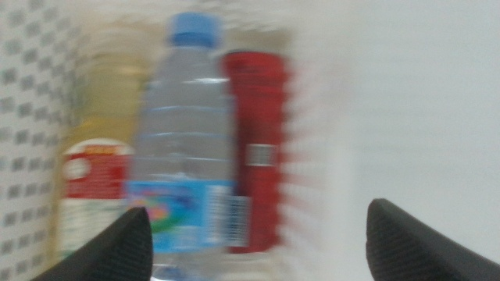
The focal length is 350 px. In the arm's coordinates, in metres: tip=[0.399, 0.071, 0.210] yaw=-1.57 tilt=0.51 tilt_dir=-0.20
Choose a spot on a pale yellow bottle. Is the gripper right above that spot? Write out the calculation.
Pale yellow bottle: at (98, 148)
Spot straight below the gripper: (236, 209)
Error right in the image ~ -0.090 m
Error up in the image ~ 0.043 m
Image right, in the arm's axes = (cos(yaw), sin(yaw)) = (cos(-1.57), sin(-1.57)) = (0.001, -1.000)
Image up, in the arm's axes = (-sin(yaw), cos(yaw)) = (1.000, 0.001)
Move = error right * image right + error up * image up = -0.090 * (0.001, -1.000) + 0.043 * (1.000, 0.001) = (0.043, 0.090) m
Target = tip + move = (0.399, 0.071) + (0.043, 0.090) = (0.442, 0.161) m
Distance to move = sqrt(0.043**2 + 0.090**2) = 0.100 m
Lined up (within 0.02 m)? 0.100 >= 0.02, so no
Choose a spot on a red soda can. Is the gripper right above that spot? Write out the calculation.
Red soda can: at (258, 148)
Spot straight below the gripper: (236, 209)
Error right in the image ~ 0.017 m
Error up in the image ~ 0.045 m
Image right, in the arm's axes = (cos(yaw), sin(yaw)) = (cos(-1.57), sin(-1.57)) = (0.001, -1.000)
Image up, in the arm's axes = (-sin(yaw), cos(yaw)) = (1.000, 0.001)
Move = error right * image right + error up * image up = 0.017 * (0.001, -1.000) + 0.045 * (1.000, 0.001) = (0.045, -0.017) m
Target = tip + move = (0.399, 0.071) + (0.045, -0.017) = (0.444, 0.054) m
Distance to move = sqrt(0.045**2 + (-0.017)**2) = 0.048 m
Lined up (within 0.02 m)? 0.048 >= 0.02, so no
